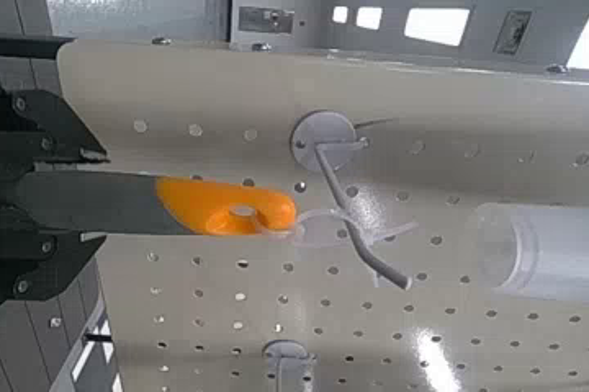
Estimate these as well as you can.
What's the physical length of the handle at (202,201), in inches? 1.6
